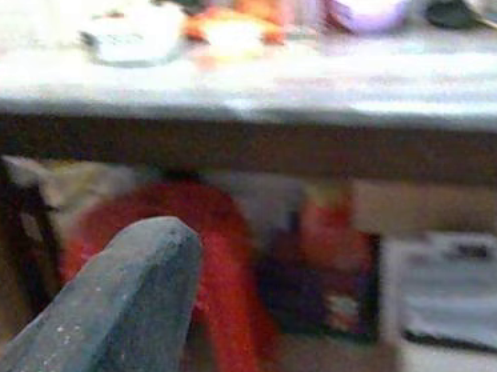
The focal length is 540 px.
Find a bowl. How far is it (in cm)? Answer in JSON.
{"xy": [364, 12], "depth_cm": 94.7}
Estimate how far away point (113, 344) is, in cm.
6.6
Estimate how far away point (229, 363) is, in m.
0.88
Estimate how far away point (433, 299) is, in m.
0.96
